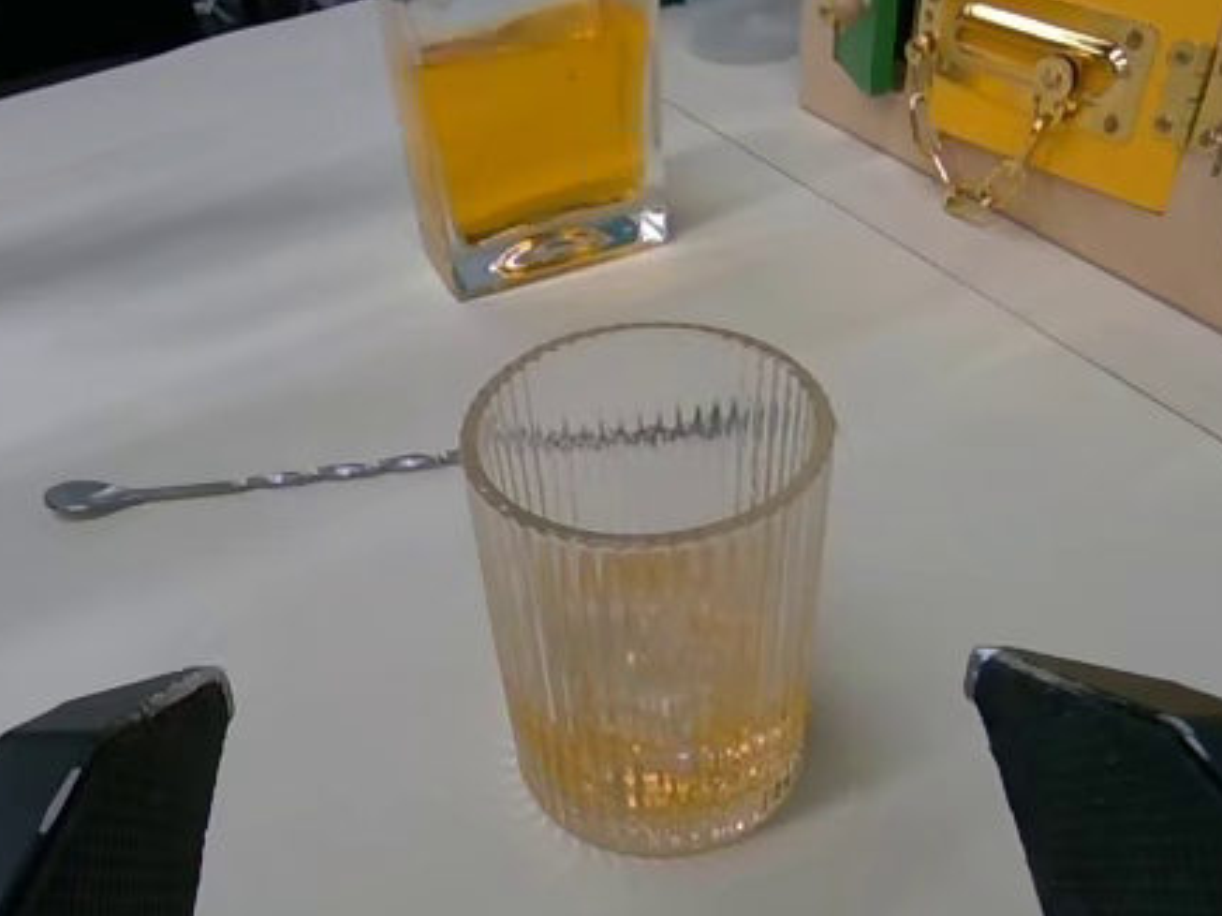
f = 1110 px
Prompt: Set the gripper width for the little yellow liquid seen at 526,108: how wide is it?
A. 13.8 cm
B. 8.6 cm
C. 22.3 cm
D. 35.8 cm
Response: B

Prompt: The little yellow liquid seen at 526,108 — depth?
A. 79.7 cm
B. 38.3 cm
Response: B

